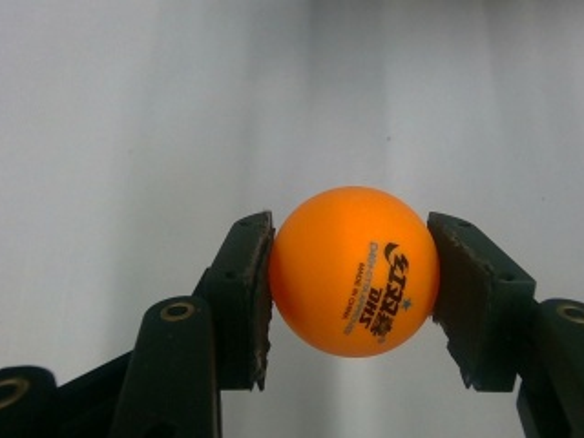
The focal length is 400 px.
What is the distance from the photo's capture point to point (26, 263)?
209 millimetres

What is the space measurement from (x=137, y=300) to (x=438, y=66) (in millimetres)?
193

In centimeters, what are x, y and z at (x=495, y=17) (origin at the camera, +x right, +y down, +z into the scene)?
(11.0, -10.9, 20.7)

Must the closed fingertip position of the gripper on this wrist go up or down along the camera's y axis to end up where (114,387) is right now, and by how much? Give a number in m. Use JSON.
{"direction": "down", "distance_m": 0.018}

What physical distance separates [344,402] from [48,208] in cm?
17.9

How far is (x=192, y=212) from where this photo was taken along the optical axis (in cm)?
20.3

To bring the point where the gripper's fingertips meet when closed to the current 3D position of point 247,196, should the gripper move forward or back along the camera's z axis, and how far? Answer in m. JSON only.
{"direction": "forward", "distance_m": 0.088}

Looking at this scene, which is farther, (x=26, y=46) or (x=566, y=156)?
(x=26, y=46)

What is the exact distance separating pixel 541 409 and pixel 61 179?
0.234m

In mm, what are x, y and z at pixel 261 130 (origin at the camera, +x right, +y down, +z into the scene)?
(-15, -47, 210)

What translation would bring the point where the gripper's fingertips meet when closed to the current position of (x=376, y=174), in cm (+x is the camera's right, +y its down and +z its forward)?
(2.6, -3.0, 8.1)

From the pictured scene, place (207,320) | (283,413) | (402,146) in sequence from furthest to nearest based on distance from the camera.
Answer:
(402,146)
(283,413)
(207,320)

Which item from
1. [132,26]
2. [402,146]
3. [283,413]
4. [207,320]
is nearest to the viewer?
[207,320]

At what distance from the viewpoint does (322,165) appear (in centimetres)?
19.9

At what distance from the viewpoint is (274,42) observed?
223mm

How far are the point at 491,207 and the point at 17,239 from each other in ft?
0.784

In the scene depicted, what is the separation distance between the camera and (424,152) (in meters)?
0.193

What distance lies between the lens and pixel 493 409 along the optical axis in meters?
0.159

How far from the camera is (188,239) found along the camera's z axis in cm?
19.9

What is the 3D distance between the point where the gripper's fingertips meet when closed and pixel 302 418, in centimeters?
9.7

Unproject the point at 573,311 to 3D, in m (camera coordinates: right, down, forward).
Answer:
(0.046, 0.015, 0.062)

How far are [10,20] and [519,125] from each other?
0.305 m

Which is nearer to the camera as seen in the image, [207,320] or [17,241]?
[207,320]

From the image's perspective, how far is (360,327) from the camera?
68 millimetres

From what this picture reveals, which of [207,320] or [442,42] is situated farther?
[442,42]

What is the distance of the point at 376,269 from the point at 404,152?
13.9cm

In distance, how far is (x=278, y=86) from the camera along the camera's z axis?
0.706ft
